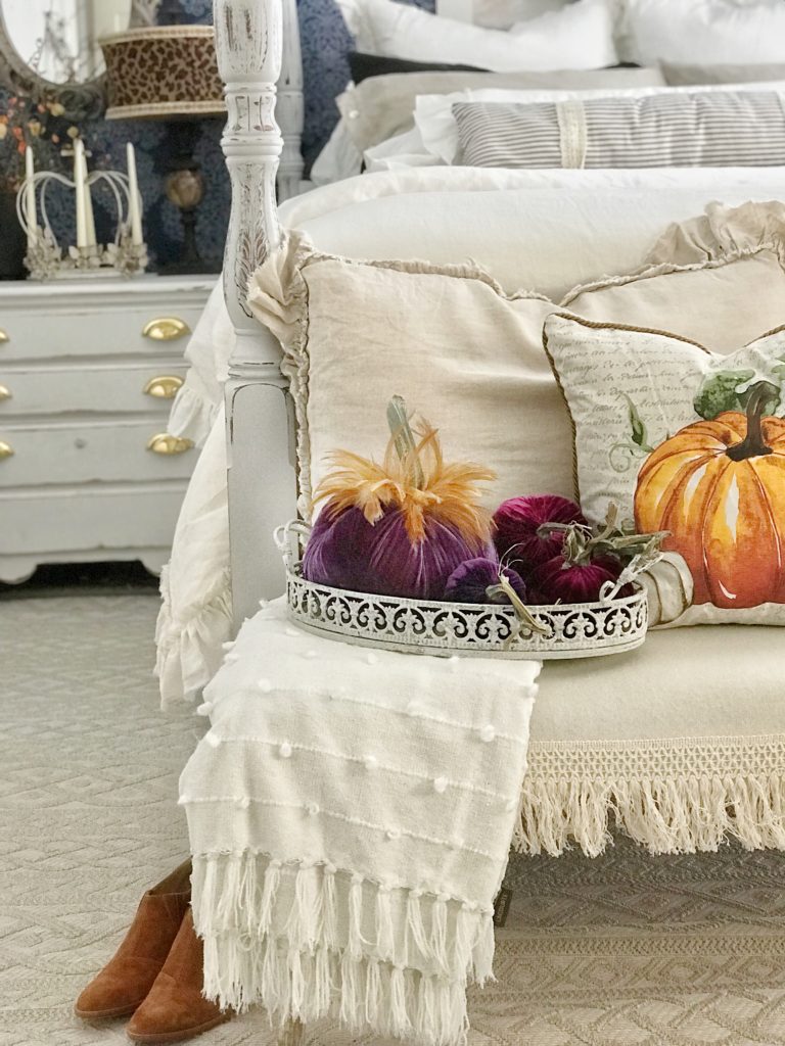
Estimate the actual length of the fabric tassel near (329, 907). Give it in m. Leave out the unit. Answer: 0.09
how wide the white taper candle near (80, 192) is, in m? Leave out the unit. Answer: 0.02
Length of the white taper candle near (80, 192), in m? Leave out the unit. Answer: 0.23
i need the depth for the decorative metal tray
Give it in m. Leave out the unit. Answer: 2.15
Would a ruler show the fabric tassel near (329, 907) as wider than 0.04 m? Answer yes or no. Answer: No
